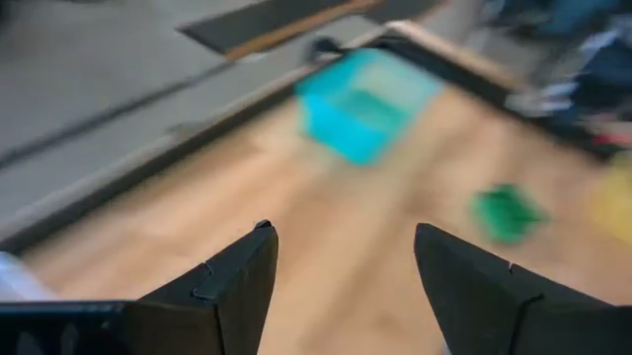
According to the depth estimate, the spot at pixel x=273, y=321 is 27.9 cm from the camera.
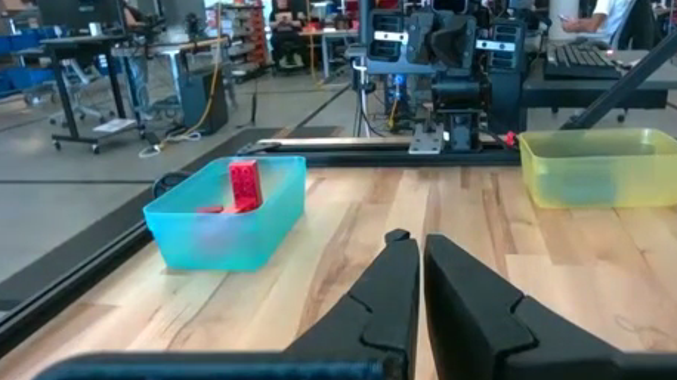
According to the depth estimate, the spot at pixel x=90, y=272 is 46.3 cm from the camera.
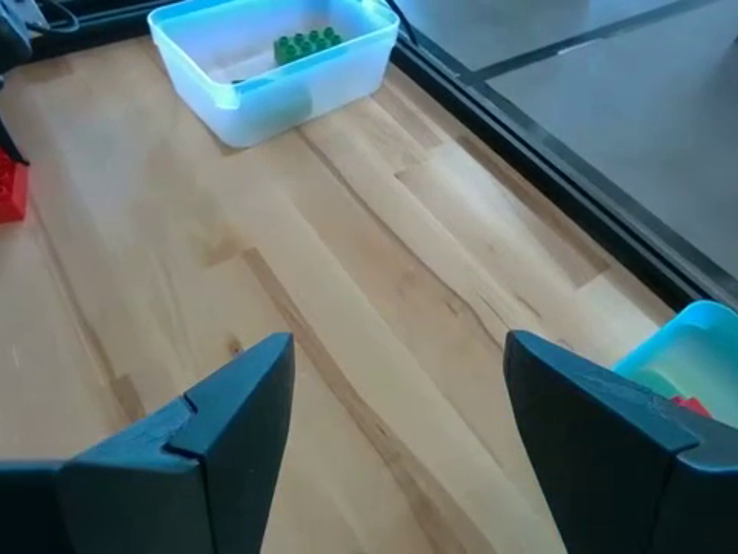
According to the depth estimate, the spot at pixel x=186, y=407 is 7.1 cm from the camera.
